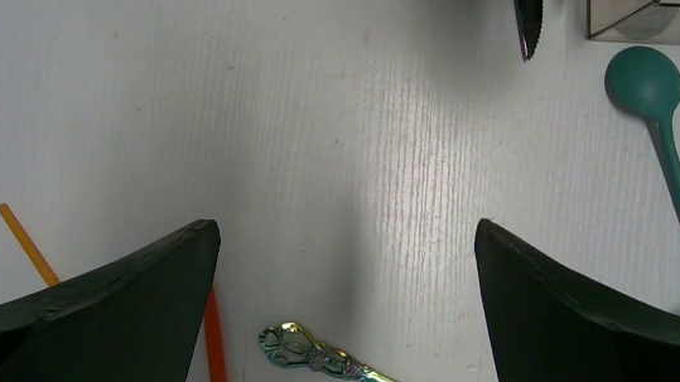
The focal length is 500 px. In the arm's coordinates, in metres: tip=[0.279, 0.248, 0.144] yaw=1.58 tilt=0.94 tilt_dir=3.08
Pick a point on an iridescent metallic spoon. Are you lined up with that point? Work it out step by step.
Iridescent metallic spoon: pixel (288, 344)
Spot straight below the gripper: (331, 219)
Gap right in the image ≈ -0.023 m
Gap up in the image ≈ -0.070 m
Image right, in the arm's axes = (cos(yaw), sin(yaw)) = (cos(1.58), sin(1.58)) = (-0.009, 1.000)
Image up, in the arm's axes = (-sin(yaw), cos(yaw)) = (-1.000, -0.009)
Move = gap right · image right + gap up · image up = -0.023 · (-0.009, 1.000) + (-0.070) · (-1.000, -0.009) = (0.070, -0.022) m
Target = tip + move = (0.279, 0.248) + (0.070, -0.022) = (0.349, 0.226) m
Distance to move = √(0.070² + (-0.022)²) = 0.073 m
Lined up (within 0.02 m)? 0.073 ≥ 0.02, so no
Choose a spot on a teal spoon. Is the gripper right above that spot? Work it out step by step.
Teal spoon: pixel (641, 80)
Spot straight below the gripper: (331, 219)
Gap right in the image ≈ 0.178 m
Gap up in the image ≈ 0.081 m
Image right, in the arm's axes = (cos(yaw), sin(yaw)) = (cos(1.58), sin(1.58)) = (-0.009, 1.000)
Image up, in the arm's axes = (-sin(yaw), cos(yaw)) = (-1.000, -0.009)
Move = gap right · image right + gap up · image up = 0.178 · (-0.009, 1.000) + 0.081 · (-1.000, -0.009) = (-0.083, 0.177) m
Target = tip + move = (0.279, 0.248) + (-0.083, 0.177) = (0.196, 0.425) m
Distance to move = √((-0.083)² + 0.177²) = 0.195 m
Lined up (within 0.02 m)? 0.195 ≥ 0.02, so no
